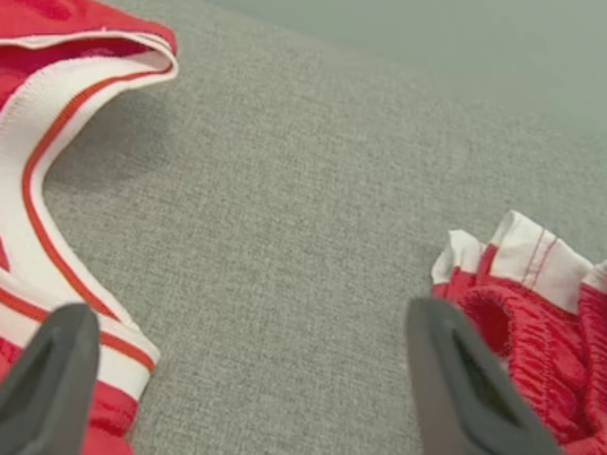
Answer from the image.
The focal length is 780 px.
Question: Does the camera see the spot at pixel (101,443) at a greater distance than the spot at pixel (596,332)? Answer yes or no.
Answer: No

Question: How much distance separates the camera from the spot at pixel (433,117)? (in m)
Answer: Approximately 0.372 m

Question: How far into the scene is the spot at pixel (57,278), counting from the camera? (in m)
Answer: Approximately 0.218 m

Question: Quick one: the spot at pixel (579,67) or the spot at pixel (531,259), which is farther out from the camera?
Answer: The spot at pixel (579,67)

